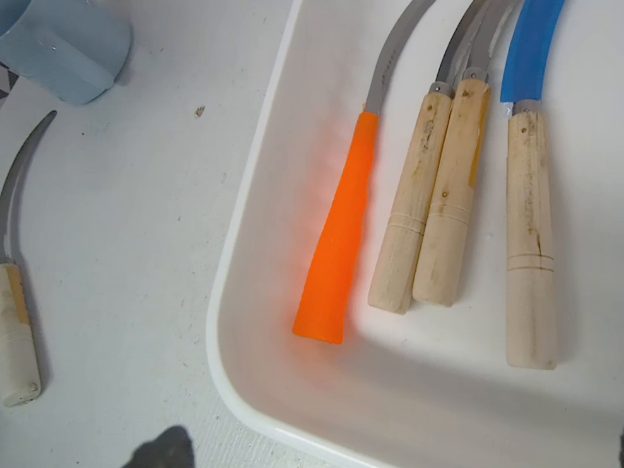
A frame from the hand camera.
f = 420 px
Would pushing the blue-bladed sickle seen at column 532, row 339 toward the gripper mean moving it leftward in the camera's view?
Yes.

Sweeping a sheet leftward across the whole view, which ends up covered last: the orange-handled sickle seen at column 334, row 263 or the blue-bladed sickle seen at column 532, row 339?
The orange-handled sickle.

